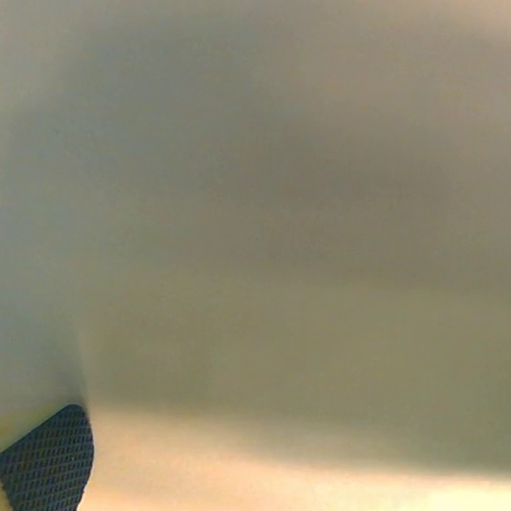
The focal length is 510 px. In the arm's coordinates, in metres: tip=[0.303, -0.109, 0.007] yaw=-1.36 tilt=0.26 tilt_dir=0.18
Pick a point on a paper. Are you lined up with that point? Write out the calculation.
Paper: pixel (327, 195)
Spot straight below the gripper: (333, 432)
Gap right in the image ≈ -0.001 m
Gap up in the image ≈ 0.044 m
Image right, in the arm's axes = (cos(yaw), sin(yaw)) = (cos(-1.36), sin(-1.36)) = (0.209, -0.978)
Image up, in the arm's axes = (-sin(yaw), cos(yaw)) = (0.978, 0.209)
Move = gap right × image right + gap up × image up = -0.001 × (0.209, -0.978) + 0.044 × (0.978, 0.209) = (0.043, 0.010) m
New position = tip + move = (0.303, -0.109) + (0.043, 0.010) = (0.346, -0.099) m
Distance to move = √(0.043² + 0.010²) = 0.044 m
Lined up (within 0.02 m)? 0.044 ≥ 0.02, so no
